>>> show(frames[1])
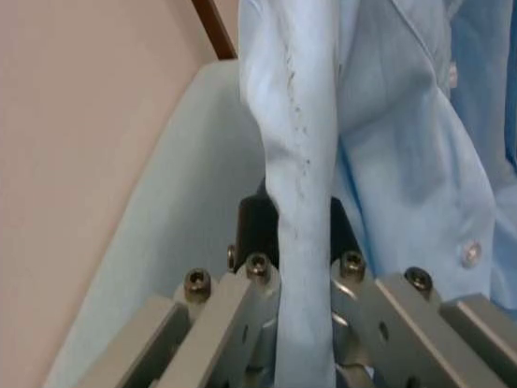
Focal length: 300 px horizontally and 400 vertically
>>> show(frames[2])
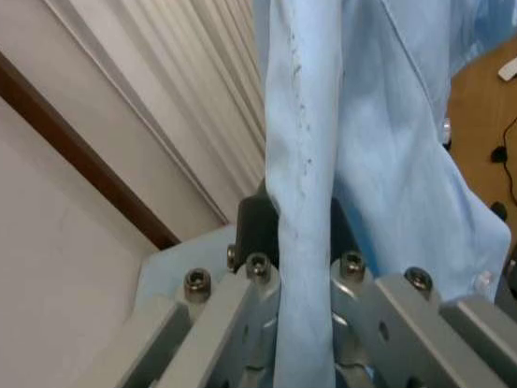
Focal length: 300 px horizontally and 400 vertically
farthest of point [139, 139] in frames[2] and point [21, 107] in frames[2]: Point [139, 139] in frames[2]
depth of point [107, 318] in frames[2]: 0.628 m
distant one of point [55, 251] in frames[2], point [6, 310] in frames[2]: Point [55, 251] in frames[2]
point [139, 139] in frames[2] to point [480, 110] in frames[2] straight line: 1.417 m
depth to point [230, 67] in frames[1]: 0.694 m
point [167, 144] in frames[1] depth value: 0.561 m
